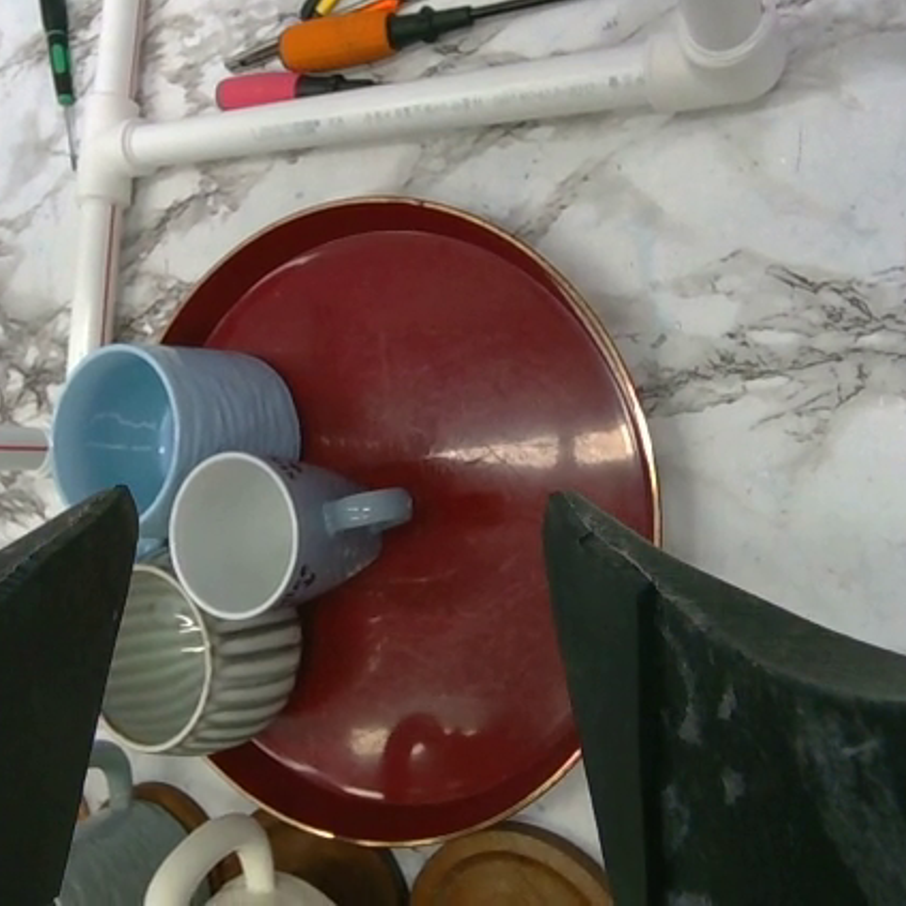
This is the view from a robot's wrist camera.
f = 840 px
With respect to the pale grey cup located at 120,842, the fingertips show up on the right side of the frame.
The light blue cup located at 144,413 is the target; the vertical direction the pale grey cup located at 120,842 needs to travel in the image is up.
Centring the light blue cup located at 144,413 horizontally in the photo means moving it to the right.
